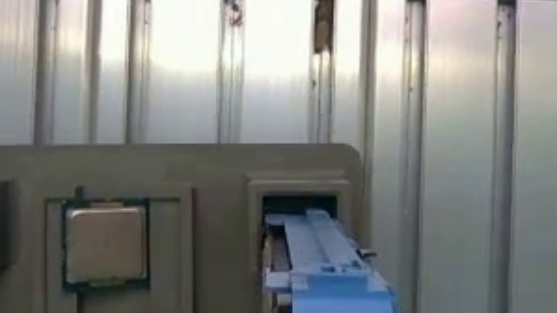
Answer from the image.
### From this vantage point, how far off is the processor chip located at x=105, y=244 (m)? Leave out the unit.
0.302

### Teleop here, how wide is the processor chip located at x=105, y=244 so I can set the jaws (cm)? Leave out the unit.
3.2

